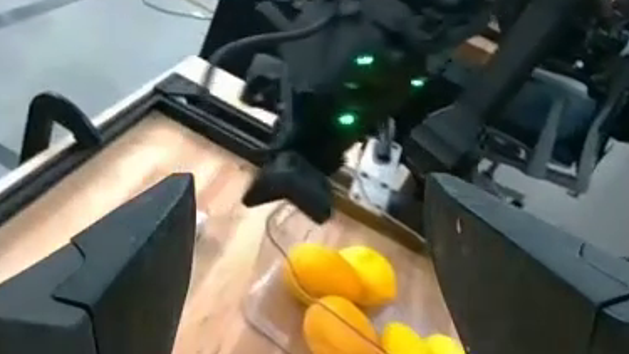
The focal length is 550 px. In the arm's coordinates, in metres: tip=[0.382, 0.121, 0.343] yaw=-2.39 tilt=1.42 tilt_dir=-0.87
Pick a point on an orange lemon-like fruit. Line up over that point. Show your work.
Orange lemon-like fruit: pixel (339, 331)
Going straight down, the gripper lands: below the image
Offset right in the image ~ 0.155 m
Offset up in the image ~ 0.233 m
Image right, in the arm's axes = (cos(yaw), sin(yaw)) = (cos(-2.39), sin(-2.39)) = (-0.731, -0.683)
Image up, in the arm's axes = (-sin(yaw), cos(yaw)) = (0.683, -0.731)
Move = offset right * image right + offset up * image up = 0.155 * (-0.731, -0.683) + 0.233 * (0.683, -0.731) = (0.046, -0.276) m
Target = tip + move = (0.382, 0.121) + (0.046, -0.276) = (0.428, -0.155) m
Length of the move = sqrt(0.046**2 + (-0.276)**2) = 0.280 m
Lined up before moving (within 0.02 m)? 0.280 >= 0.02, so no
